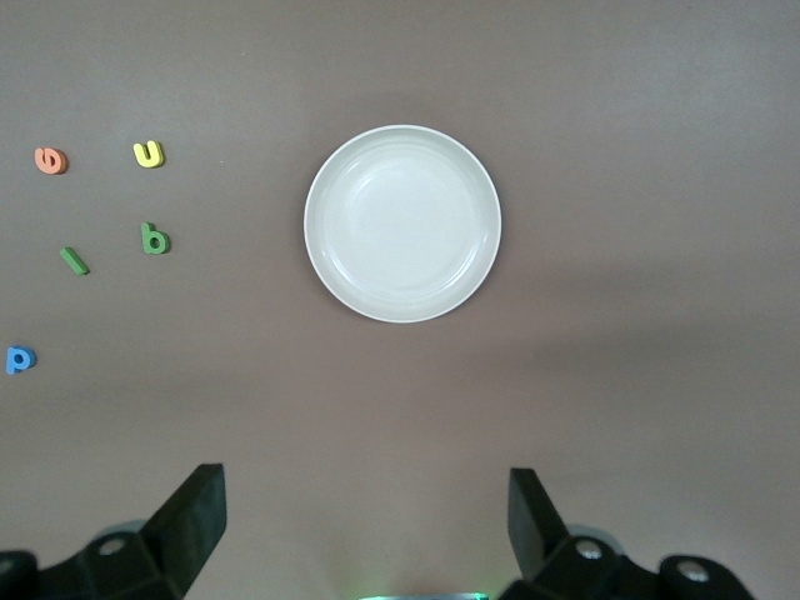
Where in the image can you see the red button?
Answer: There isn't a red button in this view.
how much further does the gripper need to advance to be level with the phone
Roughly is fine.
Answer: I can't find the phone in this picture.
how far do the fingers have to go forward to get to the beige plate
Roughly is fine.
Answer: around 36 centimetres
